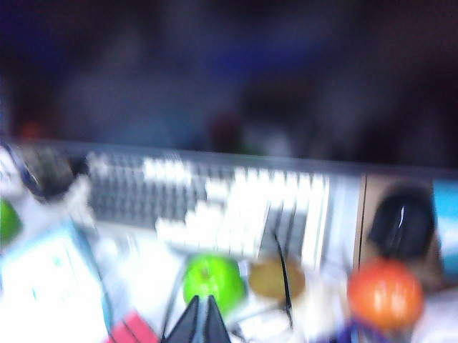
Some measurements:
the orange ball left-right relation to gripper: right
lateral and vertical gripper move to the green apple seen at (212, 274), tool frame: left 0.021 m; down 0.230 m
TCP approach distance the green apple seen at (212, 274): 0.206 m
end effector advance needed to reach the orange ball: 0.163 m
